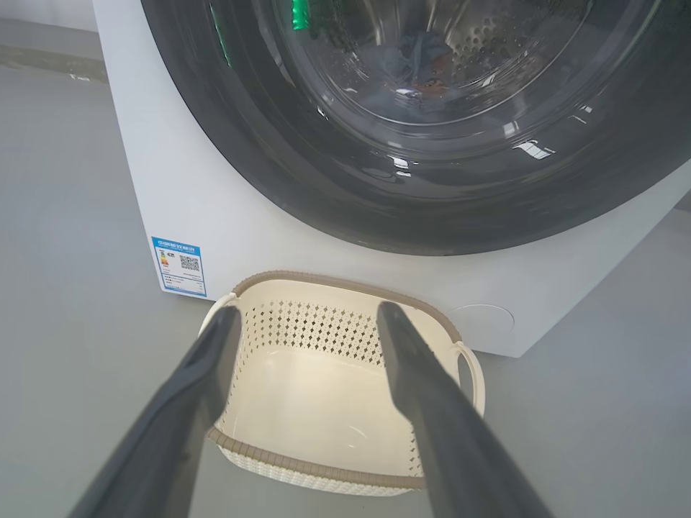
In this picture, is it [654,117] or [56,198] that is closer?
[654,117]

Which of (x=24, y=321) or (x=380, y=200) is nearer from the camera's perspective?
(x=380, y=200)

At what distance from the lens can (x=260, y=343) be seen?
48.9cm

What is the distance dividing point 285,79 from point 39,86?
91.7 cm

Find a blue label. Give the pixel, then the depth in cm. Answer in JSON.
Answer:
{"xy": [179, 265], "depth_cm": 47.4}

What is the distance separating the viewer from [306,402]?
47.4 cm

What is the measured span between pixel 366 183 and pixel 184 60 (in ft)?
0.611

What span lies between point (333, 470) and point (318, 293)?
0.213 meters

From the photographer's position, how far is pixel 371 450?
44.6 centimetres

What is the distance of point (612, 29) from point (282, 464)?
44.3cm

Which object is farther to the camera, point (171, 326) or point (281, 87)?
point (171, 326)

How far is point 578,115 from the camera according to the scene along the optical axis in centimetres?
30.8

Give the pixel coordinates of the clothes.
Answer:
(423, 60)

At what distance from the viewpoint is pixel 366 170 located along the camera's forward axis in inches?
13.11

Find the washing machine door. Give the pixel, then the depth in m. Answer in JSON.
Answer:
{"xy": [362, 201], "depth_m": 0.345}

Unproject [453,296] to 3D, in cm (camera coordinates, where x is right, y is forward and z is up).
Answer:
(14.3, 47.9, -4.9)

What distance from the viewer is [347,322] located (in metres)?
0.487

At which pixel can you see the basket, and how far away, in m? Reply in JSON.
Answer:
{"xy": [319, 470], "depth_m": 0.289}

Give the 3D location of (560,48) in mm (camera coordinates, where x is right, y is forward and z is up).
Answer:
(185, 300, 182)

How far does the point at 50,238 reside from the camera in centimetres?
54.9

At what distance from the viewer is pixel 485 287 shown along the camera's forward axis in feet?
1.520
